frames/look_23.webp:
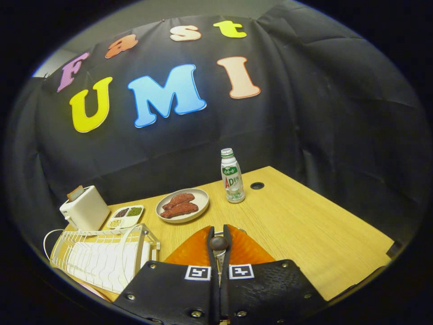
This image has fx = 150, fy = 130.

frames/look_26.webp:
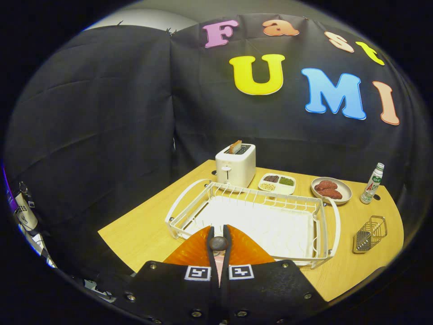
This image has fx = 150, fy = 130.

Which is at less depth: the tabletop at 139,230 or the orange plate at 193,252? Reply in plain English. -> That would be the orange plate.
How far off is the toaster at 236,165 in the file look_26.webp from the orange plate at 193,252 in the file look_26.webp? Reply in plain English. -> Straight line: 444 millimeters.
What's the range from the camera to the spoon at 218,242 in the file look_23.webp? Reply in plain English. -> The depth is 94 millimeters.
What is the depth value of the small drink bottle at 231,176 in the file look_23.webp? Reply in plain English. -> Roughly 416 millimeters from the viewpoint.
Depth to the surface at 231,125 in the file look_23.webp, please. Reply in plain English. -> Close to 682 millimeters.
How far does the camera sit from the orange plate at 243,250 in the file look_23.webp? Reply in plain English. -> That's 86 millimeters.
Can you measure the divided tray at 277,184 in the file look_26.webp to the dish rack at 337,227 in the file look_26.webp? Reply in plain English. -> About 415 millimeters.
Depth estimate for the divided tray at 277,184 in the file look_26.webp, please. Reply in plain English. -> Approximately 596 millimeters.
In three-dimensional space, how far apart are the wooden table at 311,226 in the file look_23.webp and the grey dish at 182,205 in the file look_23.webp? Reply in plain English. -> That's roughly 399 millimeters.
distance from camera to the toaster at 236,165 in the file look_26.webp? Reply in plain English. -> Close to 516 millimeters.
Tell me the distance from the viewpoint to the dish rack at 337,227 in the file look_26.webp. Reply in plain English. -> About 184 millimeters from the camera.
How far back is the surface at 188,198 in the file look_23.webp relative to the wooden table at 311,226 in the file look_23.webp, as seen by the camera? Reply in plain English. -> by 270 millimeters
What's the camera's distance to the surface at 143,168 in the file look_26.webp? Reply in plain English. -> The surface at 143,168 in the file look_26.webp sits about 867 millimeters away.
